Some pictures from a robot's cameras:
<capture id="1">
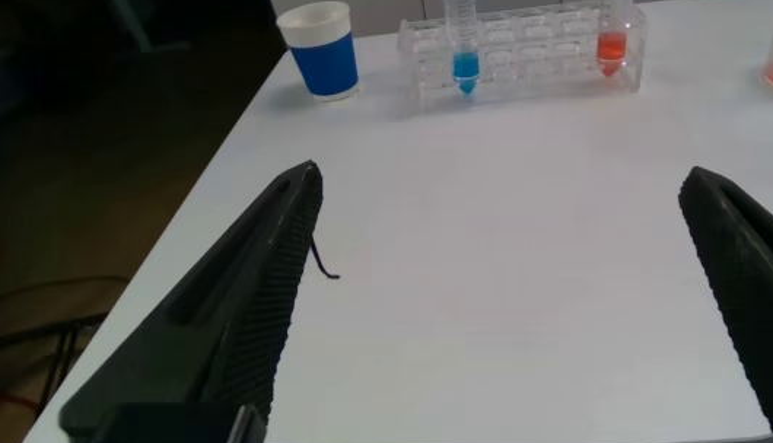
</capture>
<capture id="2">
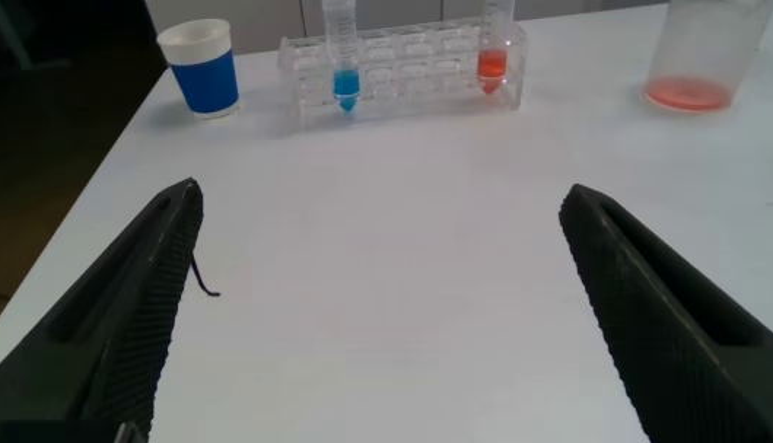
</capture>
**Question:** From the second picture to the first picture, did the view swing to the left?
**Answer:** yes

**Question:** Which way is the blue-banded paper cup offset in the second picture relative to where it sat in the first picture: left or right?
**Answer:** left

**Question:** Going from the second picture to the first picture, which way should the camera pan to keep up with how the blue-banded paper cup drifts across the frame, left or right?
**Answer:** right

